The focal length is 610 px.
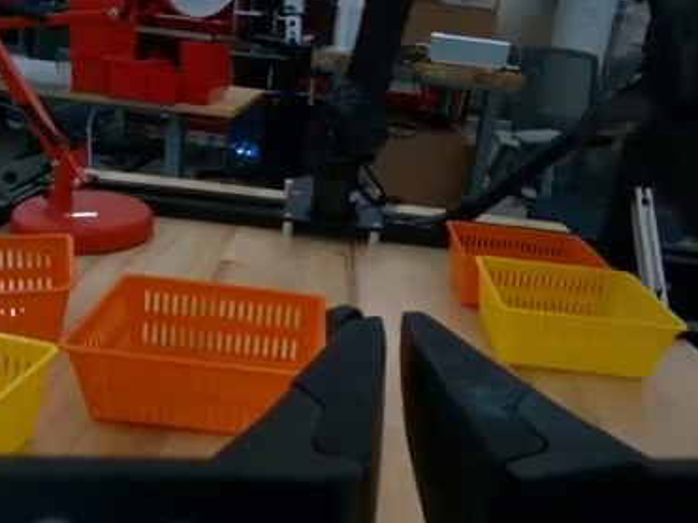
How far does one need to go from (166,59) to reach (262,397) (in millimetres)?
2108

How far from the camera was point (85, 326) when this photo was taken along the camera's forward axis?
1.287 feet

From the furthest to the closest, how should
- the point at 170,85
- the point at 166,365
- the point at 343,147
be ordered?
the point at 170,85, the point at 343,147, the point at 166,365

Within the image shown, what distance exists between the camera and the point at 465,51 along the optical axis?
2365 mm

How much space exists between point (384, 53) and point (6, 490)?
670 mm

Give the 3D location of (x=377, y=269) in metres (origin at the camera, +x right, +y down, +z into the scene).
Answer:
(0.032, 0.009, 0.697)

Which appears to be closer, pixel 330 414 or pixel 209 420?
pixel 330 414

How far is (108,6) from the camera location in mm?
572

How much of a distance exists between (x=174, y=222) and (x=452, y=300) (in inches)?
14.05

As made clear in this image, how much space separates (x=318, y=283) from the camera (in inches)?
24.95

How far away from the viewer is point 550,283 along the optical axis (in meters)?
0.600

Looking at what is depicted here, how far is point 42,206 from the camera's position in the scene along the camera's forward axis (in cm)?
66.3

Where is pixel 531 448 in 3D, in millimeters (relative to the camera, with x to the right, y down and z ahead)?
(18, 19, 62)

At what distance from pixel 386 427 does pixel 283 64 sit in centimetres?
276.3

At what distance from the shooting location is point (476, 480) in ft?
0.226

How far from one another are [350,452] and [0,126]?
14.919 feet

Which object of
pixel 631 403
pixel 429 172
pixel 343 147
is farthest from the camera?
pixel 429 172

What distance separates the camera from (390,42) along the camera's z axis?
65.0cm

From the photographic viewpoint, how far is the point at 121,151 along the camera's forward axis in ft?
11.321

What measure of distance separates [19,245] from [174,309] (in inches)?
5.23

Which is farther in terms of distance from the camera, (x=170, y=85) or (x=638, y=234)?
(x=170, y=85)

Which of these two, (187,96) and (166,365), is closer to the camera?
(166,365)

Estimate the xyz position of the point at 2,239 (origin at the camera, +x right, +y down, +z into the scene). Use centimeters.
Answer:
(-26.8, -1.7, 46.6)
